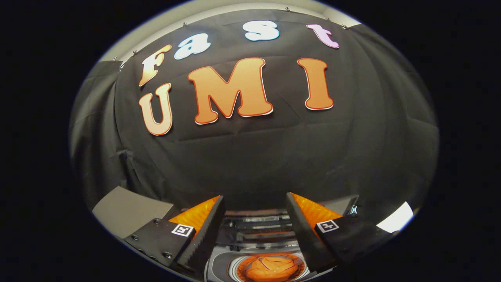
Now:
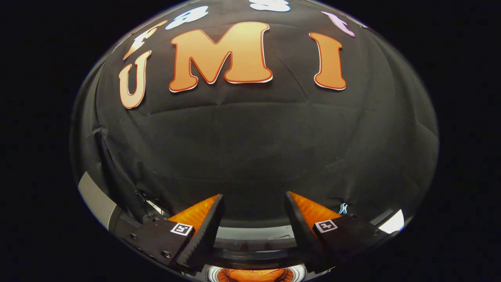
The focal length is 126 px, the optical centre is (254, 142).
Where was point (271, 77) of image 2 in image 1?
[272, 109]
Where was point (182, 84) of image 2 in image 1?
[206, 118]
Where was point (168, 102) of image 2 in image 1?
[194, 132]
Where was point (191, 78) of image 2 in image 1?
[212, 113]
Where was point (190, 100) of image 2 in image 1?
[213, 131]
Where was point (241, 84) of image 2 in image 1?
[251, 117]
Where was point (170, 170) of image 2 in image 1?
[196, 186]
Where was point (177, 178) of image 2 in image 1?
[202, 193]
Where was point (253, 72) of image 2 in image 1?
[258, 107]
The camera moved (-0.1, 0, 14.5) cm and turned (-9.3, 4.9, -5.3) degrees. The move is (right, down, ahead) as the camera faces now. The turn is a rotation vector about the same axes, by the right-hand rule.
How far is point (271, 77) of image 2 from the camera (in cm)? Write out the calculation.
In image 1: (272, 109)
Lens distortion: too large to triangulate
Estimated depth: about 35.6 cm
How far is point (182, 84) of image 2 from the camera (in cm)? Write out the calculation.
In image 1: (206, 118)
Lens distortion: too large to triangulate
Estimated depth: about 35.1 cm
